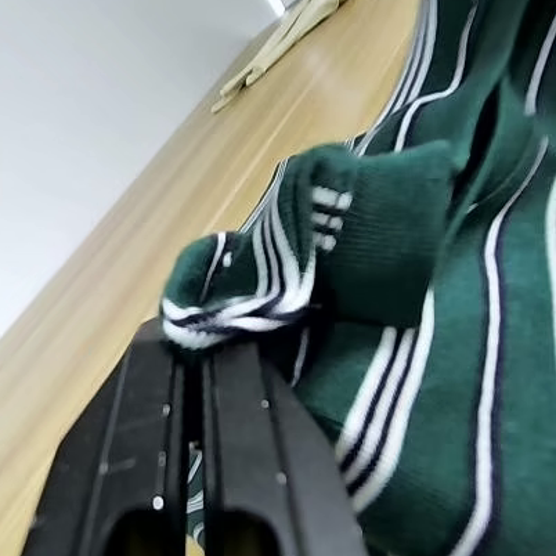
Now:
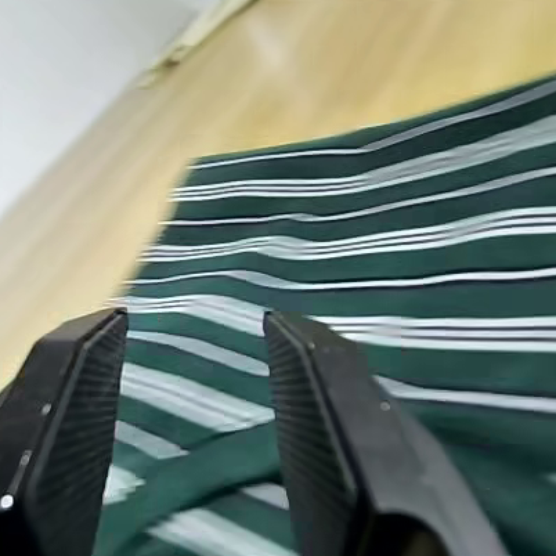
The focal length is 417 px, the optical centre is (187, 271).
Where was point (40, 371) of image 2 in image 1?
on the gripper
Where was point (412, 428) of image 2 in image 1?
on the gripper
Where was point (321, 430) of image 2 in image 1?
on the gripper
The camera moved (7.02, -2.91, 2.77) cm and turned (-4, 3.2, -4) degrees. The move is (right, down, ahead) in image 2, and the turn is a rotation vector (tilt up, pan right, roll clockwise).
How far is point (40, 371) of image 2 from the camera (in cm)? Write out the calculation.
In image 1: it moves with the camera, so can't triangulate
Depth: about 6.7 cm
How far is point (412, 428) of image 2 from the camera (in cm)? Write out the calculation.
In image 1: it moves with the camera, so can't triangulate
Depth: about 5.9 cm
